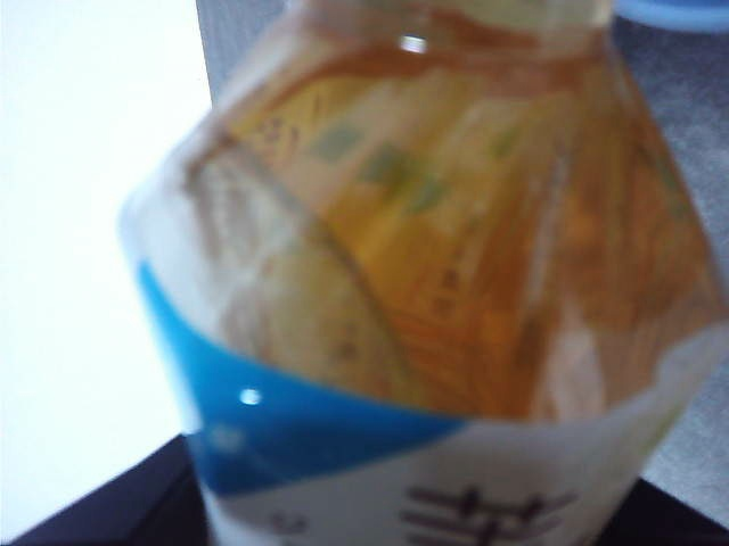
the surface at (663, 338) z-depth ... 22.4 centimeters
direct distance the surface at (707, 305)–the surface at (252, 388) ... 20.1 centimeters
the surface at (551, 308) or the surface at (341, 87) farther away ... The surface at (341, 87)
camera depth of the surface at (583, 366) ... 22.1 centimeters
d(the surface at (663, 338), the surface at (551, 308)) ... 4.9 centimeters
camera range to the surface at (512, 323) ... 22.2 centimeters
lens-to-surface at (707, 305) distance ... 20.8 centimeters
